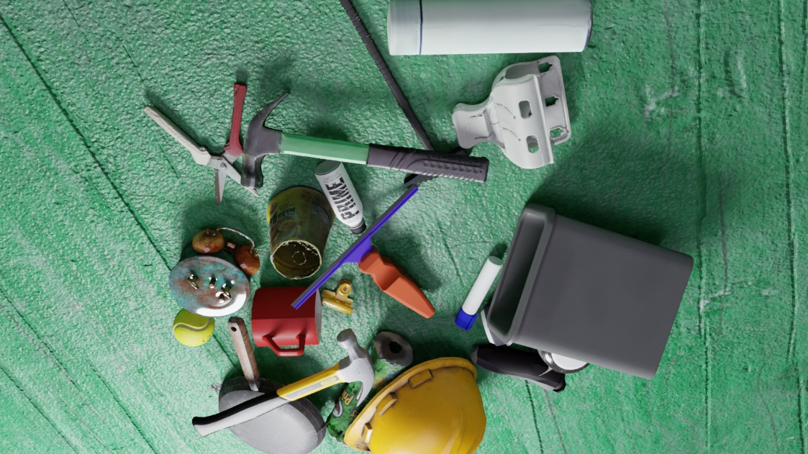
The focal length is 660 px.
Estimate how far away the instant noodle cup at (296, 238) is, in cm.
92.3
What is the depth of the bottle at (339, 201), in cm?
92.7
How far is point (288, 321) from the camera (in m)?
0.966
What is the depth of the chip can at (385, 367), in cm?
110.9
